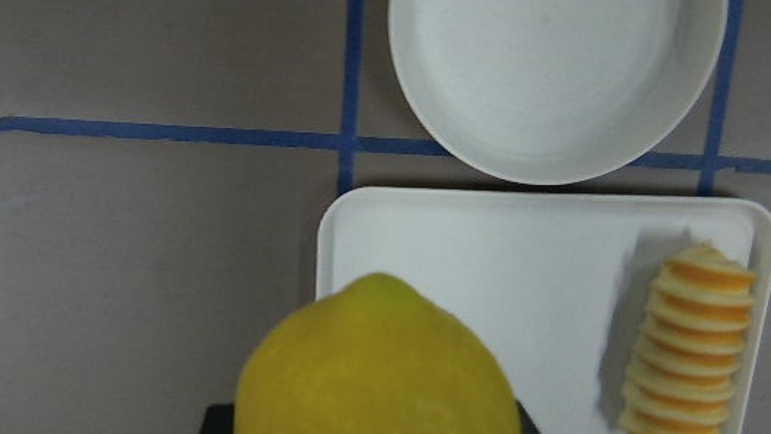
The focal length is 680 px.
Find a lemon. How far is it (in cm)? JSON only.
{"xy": [377, 433], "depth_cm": 12.0}
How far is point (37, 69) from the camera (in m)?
0.416
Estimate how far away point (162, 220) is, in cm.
44.1
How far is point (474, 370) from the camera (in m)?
0.131
